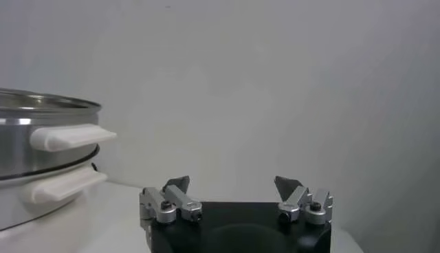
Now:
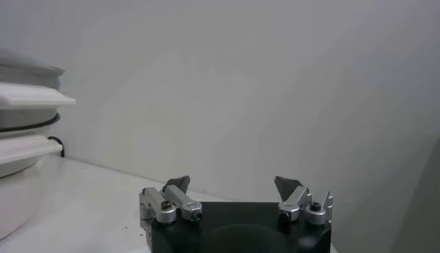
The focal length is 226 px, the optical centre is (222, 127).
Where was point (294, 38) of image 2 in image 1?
[309, 50]
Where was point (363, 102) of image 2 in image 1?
[384, 107]
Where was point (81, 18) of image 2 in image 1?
[106, 49]
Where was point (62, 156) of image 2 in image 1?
hidden
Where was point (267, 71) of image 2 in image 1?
[285, 85]
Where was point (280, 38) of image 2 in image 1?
[295, 51]
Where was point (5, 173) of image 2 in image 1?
[62, 204]
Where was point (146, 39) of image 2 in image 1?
[166, 64]
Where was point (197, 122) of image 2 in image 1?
[220, 138]
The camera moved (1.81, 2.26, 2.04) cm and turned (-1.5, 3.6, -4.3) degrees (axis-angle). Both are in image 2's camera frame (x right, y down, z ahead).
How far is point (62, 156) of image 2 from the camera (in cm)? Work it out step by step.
Match in image 1: hidden, so can't triangulate
Depth ≈ 57.3 cm
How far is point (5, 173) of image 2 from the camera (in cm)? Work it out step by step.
Match in image 1: (62, 204)
Lens distortion: small
With the camera's turn undone = (62, 204) rotated by (1.5, -3.6, 4.3) degrees = (36, 188)
Parallax in x = 36 - 5 = 31 px
Pixels from centre = 36 - 222 = -186 px
Depth = (focal length · move right - pixels from centre · move ahead) / parallax = (226 · 1.81 - (-186) · 2.04) / 31 = (409.06 - (-379.44)) / 31 = 788.5 / 31 = 25.4 cm
